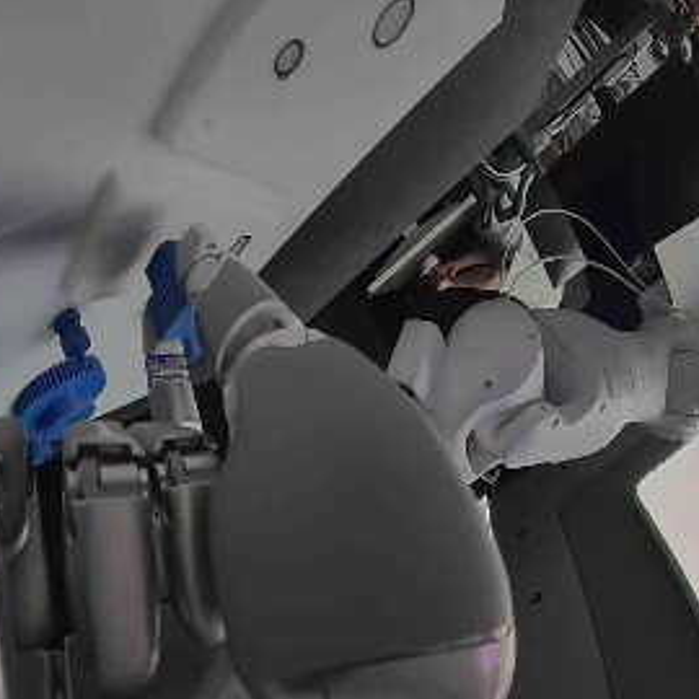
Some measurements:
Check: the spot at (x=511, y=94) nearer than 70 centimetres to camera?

yes

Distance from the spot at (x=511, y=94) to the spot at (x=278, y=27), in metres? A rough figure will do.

0.37 metres

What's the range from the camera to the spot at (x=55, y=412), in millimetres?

143 millimetres

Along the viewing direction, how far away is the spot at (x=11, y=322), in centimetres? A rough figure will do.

9 centimetres

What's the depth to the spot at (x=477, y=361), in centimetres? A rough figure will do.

27 centimetres

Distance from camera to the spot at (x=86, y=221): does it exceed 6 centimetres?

yes

